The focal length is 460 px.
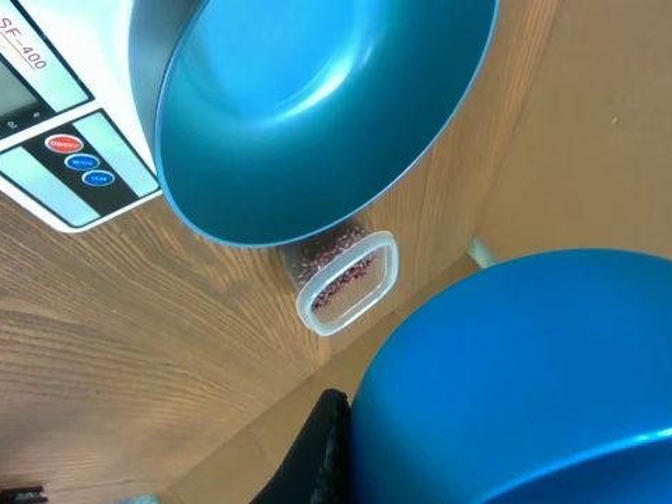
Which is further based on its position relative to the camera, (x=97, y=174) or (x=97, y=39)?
(x=97, y=174)

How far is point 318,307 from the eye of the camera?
1.713 feet

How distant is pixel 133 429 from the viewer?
582 millimetres

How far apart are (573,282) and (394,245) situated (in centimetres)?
38.0

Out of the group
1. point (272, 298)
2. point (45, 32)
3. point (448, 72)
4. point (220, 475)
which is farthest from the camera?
point (220, 475)

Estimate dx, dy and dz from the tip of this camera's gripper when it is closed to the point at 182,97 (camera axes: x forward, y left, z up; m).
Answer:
(0.117, 0.075, 0.104)

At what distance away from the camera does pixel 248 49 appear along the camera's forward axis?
0.219 meters

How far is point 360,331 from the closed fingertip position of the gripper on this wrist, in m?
0.854

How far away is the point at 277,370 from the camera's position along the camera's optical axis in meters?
0.781

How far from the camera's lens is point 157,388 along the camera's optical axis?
0.536m

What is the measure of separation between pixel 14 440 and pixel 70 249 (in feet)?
0.821

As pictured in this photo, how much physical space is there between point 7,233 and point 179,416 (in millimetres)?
457

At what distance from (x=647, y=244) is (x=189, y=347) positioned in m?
0.571

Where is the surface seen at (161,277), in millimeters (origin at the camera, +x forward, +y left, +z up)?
(382, 142, -21)

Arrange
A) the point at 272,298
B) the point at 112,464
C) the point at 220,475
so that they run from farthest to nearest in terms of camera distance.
the point at 220,475
the point at 112,464
the point at 272,298

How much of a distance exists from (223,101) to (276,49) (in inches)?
1.45

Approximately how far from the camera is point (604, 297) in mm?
66

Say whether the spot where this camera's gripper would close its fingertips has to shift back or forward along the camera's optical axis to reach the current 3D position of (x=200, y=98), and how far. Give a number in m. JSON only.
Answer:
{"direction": "forward", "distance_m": 0.127}

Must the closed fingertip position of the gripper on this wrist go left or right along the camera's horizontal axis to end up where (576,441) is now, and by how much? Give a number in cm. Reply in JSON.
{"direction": "right", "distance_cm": 2.2}

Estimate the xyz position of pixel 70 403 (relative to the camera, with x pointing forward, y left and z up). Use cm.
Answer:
(44.3, 24.9, -14.3)

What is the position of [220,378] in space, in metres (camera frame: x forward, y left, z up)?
(0.639, 0.158, -0.175)

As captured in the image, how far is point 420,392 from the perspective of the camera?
2.61 inches

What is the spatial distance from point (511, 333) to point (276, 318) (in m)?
0.554

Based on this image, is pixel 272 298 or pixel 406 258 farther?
pixel 406 258

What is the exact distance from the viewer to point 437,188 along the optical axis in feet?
1.997

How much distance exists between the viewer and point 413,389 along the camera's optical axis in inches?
2.65

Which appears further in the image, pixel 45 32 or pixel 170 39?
pixel 45 32
